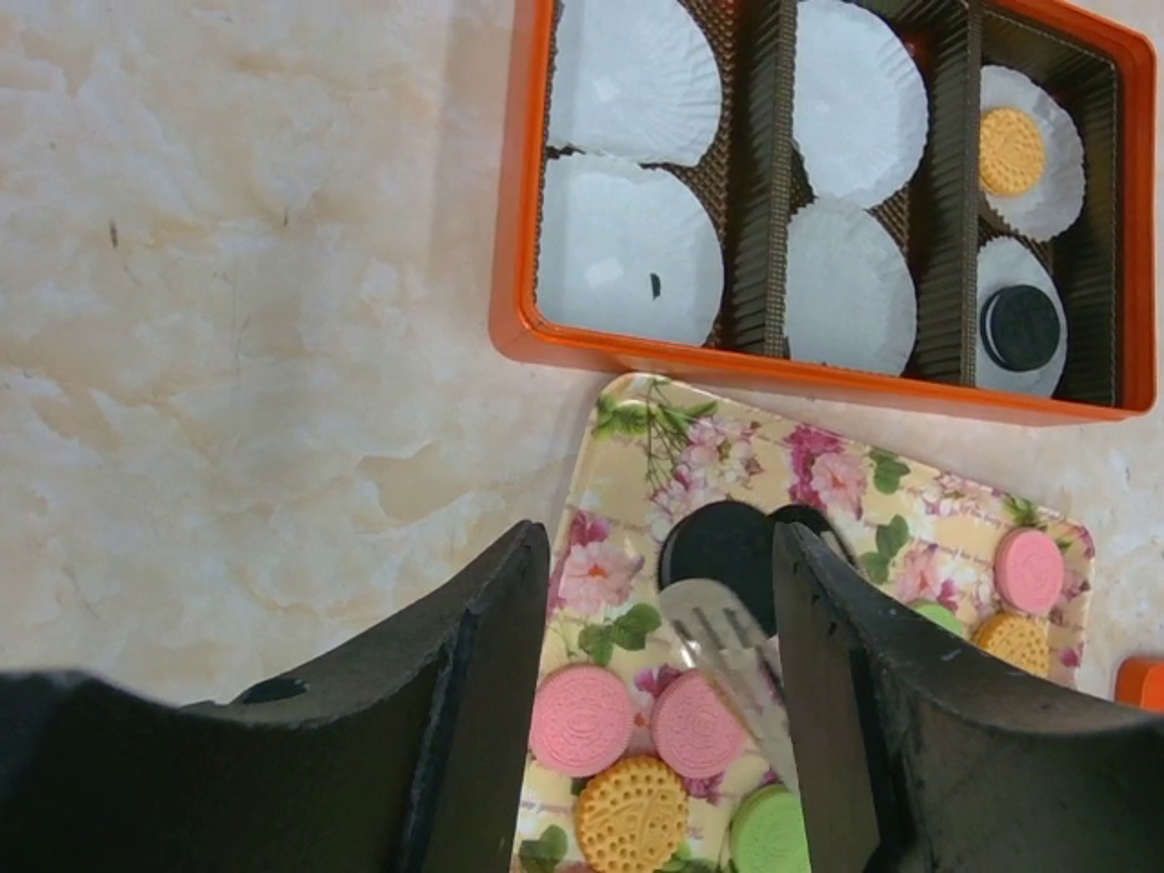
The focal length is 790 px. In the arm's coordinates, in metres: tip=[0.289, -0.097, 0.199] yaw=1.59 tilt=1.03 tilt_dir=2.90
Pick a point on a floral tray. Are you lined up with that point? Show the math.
Floral tray: at (686, 450)
Going straight down, the gripper lands at: (480, 528)
Offset right in the image ≈ 0.089 m
Offset up in the image ≈ 0.035 m
Image right, in the arm's axes = (cos(yaw), sin(yaw)) = (cos(1.59), sin(1.59)) = (-0.019, 1.000)
Image up, in the arm's axes = (-sin(yaw), cos(yaw)) = (-1.000, -0.019)
Move = offset right * image right + offset up * image up = 0.089 * (-0.019, 1.000) + 0.035 * (-1.000, -0.019) = (-0.037, 0.088) m
New position = tip + move = (0.289, -0.097) + (-0.037, 0.088) = (0.252, -0.009) m
Length of the move = sqrt((-0.037)^2 + 0.088^2) = 0.095 m
Lined up (within 0.02 m)? 0.095 >= 0.02, so no
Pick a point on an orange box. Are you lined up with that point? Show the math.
Orange box: at (535, 341)
Going straight down, the gripper lands at: (480, 528)
Offset right in the image ≈ 0.010 m
Offset up in the image ≈ 0.069 m
Image right, in the arm's axes = (cos(yaw), sin(yaw)) = (cos(1.59), sin(1.59)) = (-0.019, 1.000)
Image up, in the arm's axes = (-sin(yaw), cos(yaw)) = (-1.000, -0.019)
Move = offset right * image right + offset up * image up = 0.010 * (-0.019, 1.000) + 0.069 * (-1.000, -0.019) = (-0.069, 0.009) m
New position = tip + move = (0.289, -0.097) + (-0.069, 0.009) = (0.220, -0.088) m
Length of the move = sqrt((-0.069)^2 + 0.009^2) = 0.070 m
Lined up (within 0.02 m)? 0.070 >= 0.02, so no
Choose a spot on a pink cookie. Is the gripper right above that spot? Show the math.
Pink cookie: at (584, 710)
Going straight down, the gripper lands at: (480, 528)
Offset right in the image ≈ 0.043 m
Offset up in the image ≈ -0.073 m
Image right, in the arm's axes = (cos(yaw), sin(yaw)) = (cos(1.59), sin(1.59)) = (-0.019, 1.000)
Image up, in the arm's axes = (-sin(yaw), cos(yaw)) = (-1.000, -0.019)
Move = offset right * image right + offset up * image up = 0.043 * (-0.019, 1.000) + (-0.073) * (-1.000, -0.019) = (0.072, 0.044) m
New position = tip + move = (0.289, -0.097) + (0.072, 0.044) = (0.361, -0.053) m
Length of the move = sqrt(0.072^2 + 0.044^2) = 0.084 m
Lined up (within 0.02 m)? 0.084 >= 0.02, so no
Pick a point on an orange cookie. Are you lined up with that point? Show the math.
Orange cookie: at (632, 808)
Going straight down, the gripper lands at: (480, 528)
Offset right in the image ≈ 0.063 m
Offset up in the image ≈ -0.113 m
Image right, in the arm's axes = (cos(yaw), sin(yaw)) = (cos(1.59), sin(1.59)) = (-0.019, 1.000)
Image up, in the arm's axes = (-sin(yaw), cos(yaw)) = (-1.000, -0.019)
Move = offset right * image right + offset up * image up = 0.063 * (-0.019, 1.000) + (-0.113) * (-1.000, -0.019) = (0.112, 0.065) m
New position = tip + move = (0.289, -0.097) + (0.112, 0.065) = (0.401, -0.032) m
Length of the move = sqrt(0.112^2 + 0.065^2) = 0.129 m
Lined up (within 0.02 m)? 0.129 >= 0.02, so no
